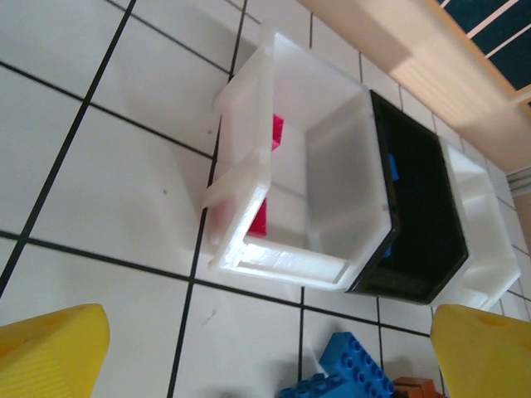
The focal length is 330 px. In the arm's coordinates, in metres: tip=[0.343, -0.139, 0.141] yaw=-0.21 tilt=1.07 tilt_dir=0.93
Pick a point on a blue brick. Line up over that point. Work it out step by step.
Blue brick: at (345, 358)
Spot straight below the gripper: (129, 340)
Offset right in the image: about 0.157 m
Offset up in the image: about -0.007 m
Image right, in the arm's axes = (cos(yaw), sin(yaw)) = (cos(-0.21), sin(-0.21)) = (0.978, -0.208)
Image up, in the arm's axes = (-sin(yaw), cos(yaw)) = (0.208, 0.978)
Move = offset right * image right + offset up * image up = 0.157 * (0.978, -0.208) + (-0.007) * (0.208, 0.978) = (0.152, -0.040) m
New position = tip + move = (0.343, -0.139) + (0.152, -0.040) = (0.495, -0.179) m
Length of the move = sqrt(0.152^2 + (-0.040)^2) = 0.157 m
Lined up already (within 0.02 m)? 0.157 >= 0.02, so no
